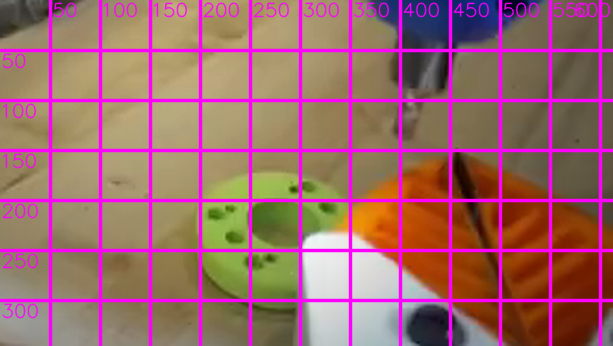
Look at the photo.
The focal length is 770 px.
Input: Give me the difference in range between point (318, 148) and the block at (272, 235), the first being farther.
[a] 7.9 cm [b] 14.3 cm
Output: a
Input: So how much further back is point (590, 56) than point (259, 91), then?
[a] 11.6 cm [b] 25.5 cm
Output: a
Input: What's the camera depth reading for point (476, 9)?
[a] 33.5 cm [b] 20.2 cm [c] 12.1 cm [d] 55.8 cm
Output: c
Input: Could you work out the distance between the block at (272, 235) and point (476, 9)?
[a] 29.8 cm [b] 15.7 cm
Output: a
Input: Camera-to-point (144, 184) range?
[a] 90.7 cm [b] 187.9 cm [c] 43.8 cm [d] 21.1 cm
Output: c
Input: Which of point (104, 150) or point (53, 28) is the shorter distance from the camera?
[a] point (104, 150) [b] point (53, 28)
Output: a
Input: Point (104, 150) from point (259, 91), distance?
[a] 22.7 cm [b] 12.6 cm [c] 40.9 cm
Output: b
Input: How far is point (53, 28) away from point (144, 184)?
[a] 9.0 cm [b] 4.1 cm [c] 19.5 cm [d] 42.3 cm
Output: c
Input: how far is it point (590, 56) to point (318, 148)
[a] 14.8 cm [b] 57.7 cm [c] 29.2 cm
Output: c
